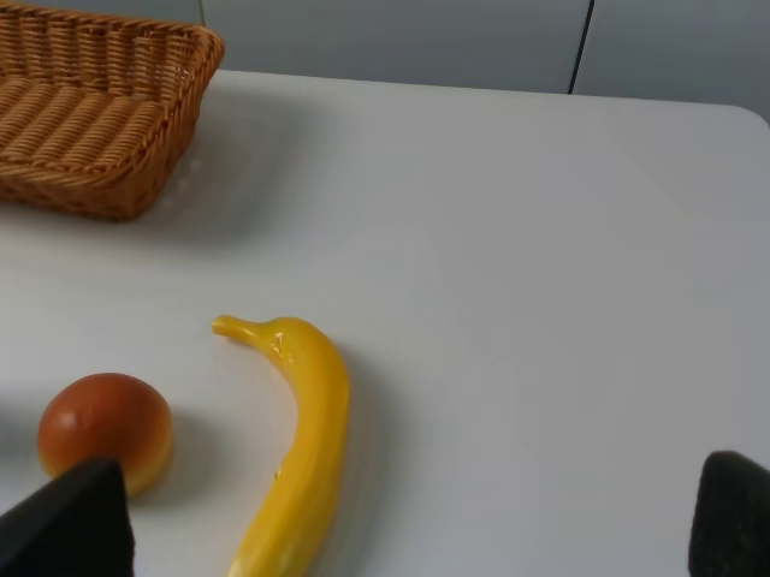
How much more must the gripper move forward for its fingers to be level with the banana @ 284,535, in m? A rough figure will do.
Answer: 0.17 metres.
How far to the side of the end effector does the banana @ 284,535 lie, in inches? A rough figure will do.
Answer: Left 2 inches.
